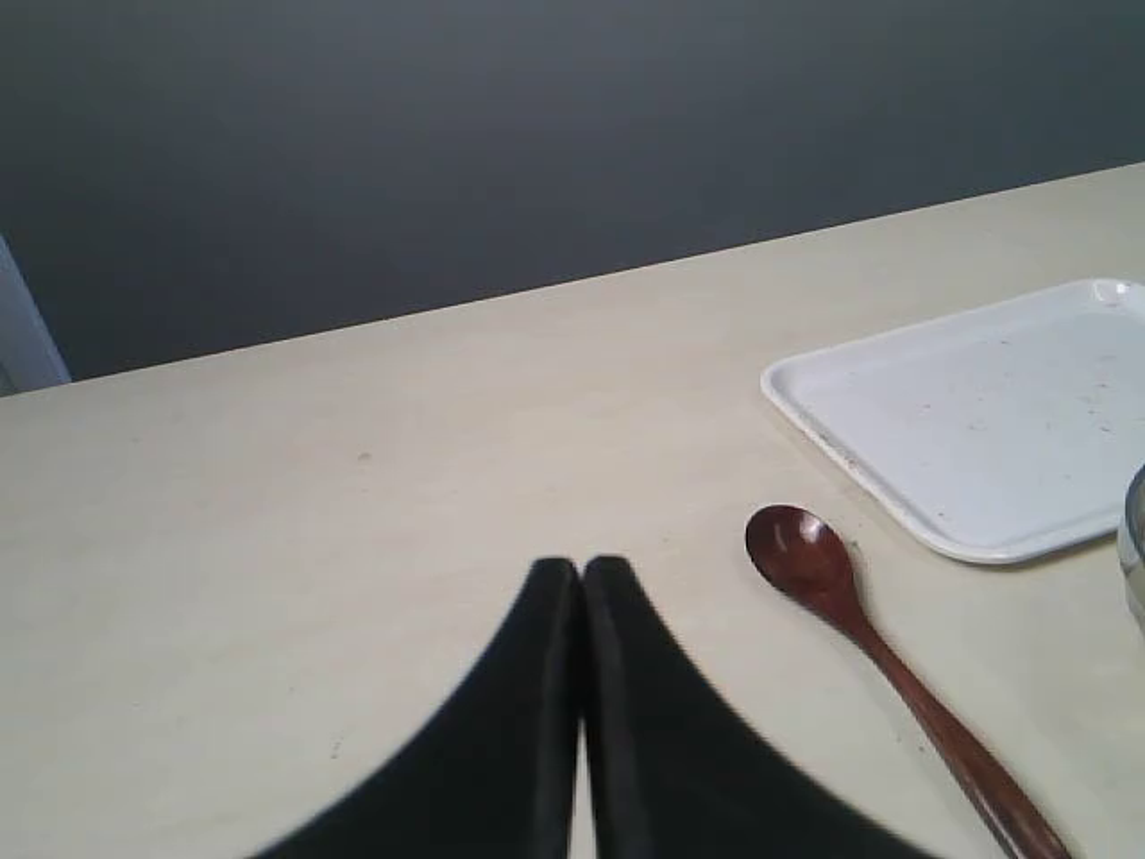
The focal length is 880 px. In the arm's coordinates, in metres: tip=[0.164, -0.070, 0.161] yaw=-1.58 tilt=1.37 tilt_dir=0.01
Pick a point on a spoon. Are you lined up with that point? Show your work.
Spoon: at (873, 641)
Where the gripper would land, going straight down: below the picture
Error right in the picture ≈ 0.100 m
Error up in the picture ≈ 0.157 m
Picture right, in the arm's axes = (cos(yaw), sin(yaw)) = (cos(-1.58), sin(-1.58)) = (-0.009, -1.000)
Picture up, in the arm's axes = (-sin(yaw), cos(yaw)) = (1.000, -0.009)
Move = error right · picture right + error up · picture up = 0.100 · (-0.009, -1.000) + 0.157 · (1.000, -0.009) = (0.156, -0.101) m
Target = tip + move = (0.164, -0.070) + (0.156, -0.101) = (0.320, -0.171) m
Length of the move = √(0.156² + (-0.101)²) = 0.186 m
Lined up (within 0.02 m)? 0.186 ≥ 0.02, so no
